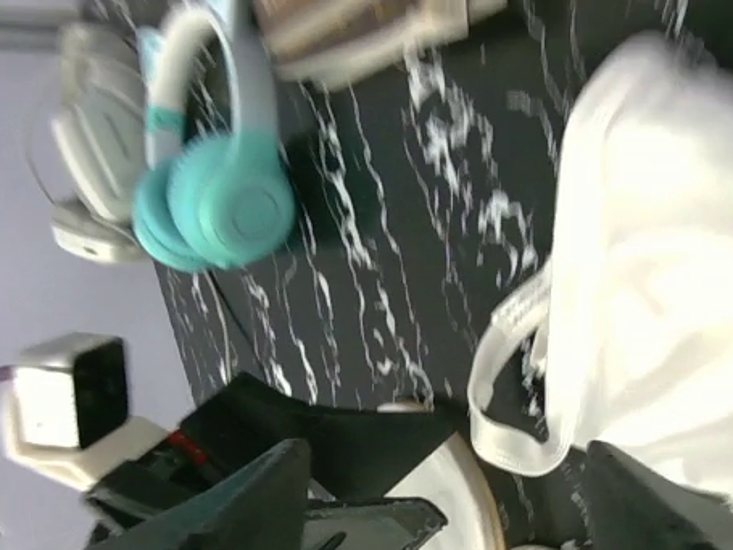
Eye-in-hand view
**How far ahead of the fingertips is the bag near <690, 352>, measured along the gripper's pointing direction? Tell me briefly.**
6.2 cm forward.

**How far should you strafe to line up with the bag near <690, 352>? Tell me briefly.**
Around 8.4 cm to the right.

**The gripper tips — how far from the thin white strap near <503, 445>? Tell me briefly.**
Around 19.7 cm to the thin white strap near <503, 445>.

